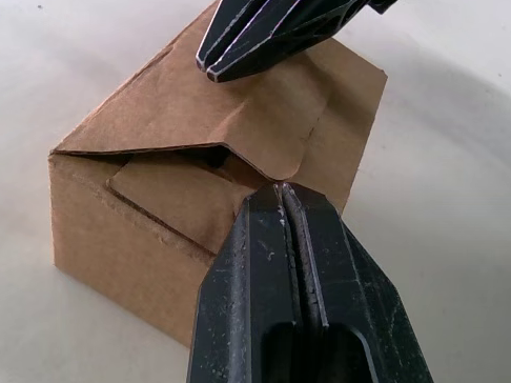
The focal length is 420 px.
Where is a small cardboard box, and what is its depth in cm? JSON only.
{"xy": [152, 176], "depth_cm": 9.9}
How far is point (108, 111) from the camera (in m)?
0.102
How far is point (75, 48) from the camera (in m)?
0.196
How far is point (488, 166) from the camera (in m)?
0.228
